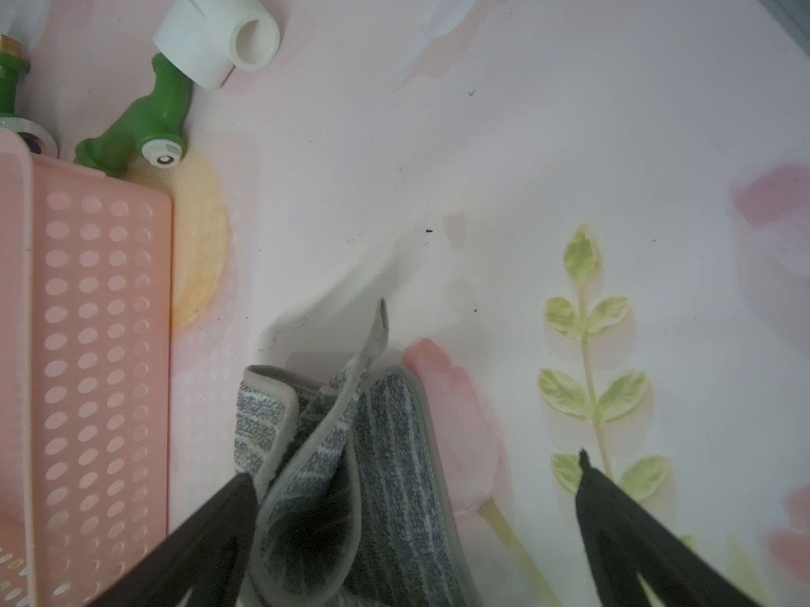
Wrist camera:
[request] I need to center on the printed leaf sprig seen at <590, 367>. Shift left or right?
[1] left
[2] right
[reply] [2] right
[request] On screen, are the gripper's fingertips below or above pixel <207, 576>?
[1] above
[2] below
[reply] [1] above
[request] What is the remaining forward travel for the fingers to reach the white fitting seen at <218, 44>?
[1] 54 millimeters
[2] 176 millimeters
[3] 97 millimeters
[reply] [2] 176 millimeters
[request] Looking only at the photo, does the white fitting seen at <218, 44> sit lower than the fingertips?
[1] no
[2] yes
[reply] [1] no
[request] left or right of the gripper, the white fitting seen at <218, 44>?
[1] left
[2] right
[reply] [1] left
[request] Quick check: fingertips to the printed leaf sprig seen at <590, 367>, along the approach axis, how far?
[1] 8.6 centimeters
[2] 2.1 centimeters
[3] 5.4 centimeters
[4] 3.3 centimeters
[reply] [1] 8.6 centimeters
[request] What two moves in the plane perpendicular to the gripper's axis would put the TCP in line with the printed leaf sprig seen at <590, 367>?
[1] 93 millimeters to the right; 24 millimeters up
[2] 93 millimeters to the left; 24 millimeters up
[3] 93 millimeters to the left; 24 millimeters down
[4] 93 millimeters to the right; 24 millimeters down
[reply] [4] 93 millimeters to the right; 24 millimeters down
